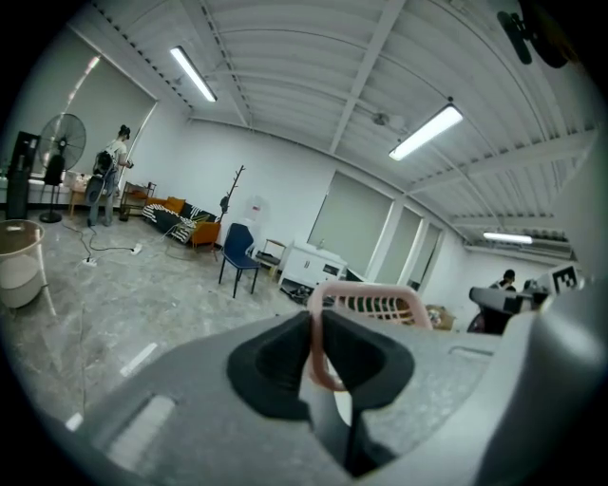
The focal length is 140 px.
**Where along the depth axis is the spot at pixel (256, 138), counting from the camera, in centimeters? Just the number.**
261

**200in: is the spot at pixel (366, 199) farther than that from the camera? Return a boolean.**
false

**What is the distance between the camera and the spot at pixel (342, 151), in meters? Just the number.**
2.55

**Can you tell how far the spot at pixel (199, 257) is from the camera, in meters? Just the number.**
1.99

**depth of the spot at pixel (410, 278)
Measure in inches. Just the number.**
132

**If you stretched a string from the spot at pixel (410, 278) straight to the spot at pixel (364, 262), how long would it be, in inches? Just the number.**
61

